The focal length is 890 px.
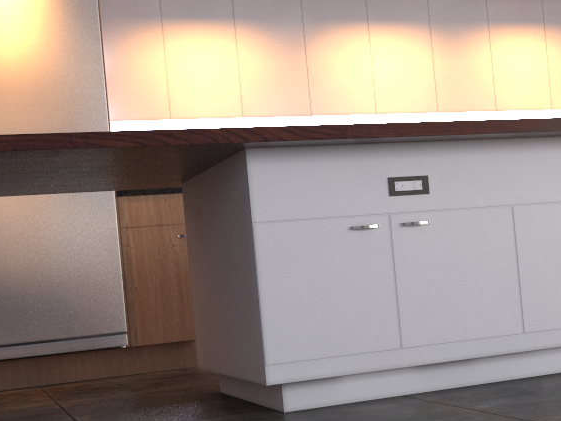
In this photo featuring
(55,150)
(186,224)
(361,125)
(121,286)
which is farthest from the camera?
(121,286)

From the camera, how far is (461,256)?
10.7 ft

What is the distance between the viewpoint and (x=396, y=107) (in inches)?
246

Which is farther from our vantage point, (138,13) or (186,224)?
(138,13)

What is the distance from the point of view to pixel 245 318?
10.2 feet

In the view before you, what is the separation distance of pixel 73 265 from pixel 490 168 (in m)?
2.43

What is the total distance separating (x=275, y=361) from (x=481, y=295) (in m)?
0.84

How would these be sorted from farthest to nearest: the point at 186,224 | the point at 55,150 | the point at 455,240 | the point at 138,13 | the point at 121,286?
the point at 138,13
the point at 121,286
the point at 186,224
the point at 455,240
the point at 55,150

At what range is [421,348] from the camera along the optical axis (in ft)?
10.4

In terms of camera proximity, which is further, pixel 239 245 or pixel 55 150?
pixel 239 245

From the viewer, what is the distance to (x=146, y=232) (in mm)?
5003

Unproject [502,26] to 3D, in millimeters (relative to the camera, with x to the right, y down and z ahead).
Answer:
(1623, -1341, 6631)

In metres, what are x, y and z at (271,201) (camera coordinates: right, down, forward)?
(-0.03, -0.03, 3.02)

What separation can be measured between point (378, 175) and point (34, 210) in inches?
90.0

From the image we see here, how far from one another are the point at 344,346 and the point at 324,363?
0.09m

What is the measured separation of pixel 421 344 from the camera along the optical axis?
3164 mm

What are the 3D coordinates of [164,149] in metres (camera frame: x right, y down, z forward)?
(-0.37, -0.20, 2.87)

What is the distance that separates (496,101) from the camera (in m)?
6.55

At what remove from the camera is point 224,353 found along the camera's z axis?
340 cm

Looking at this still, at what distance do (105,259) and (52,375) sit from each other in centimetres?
70

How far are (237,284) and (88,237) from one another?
6.15ft

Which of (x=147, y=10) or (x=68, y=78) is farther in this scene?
(x=147, y=10)

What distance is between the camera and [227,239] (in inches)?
129
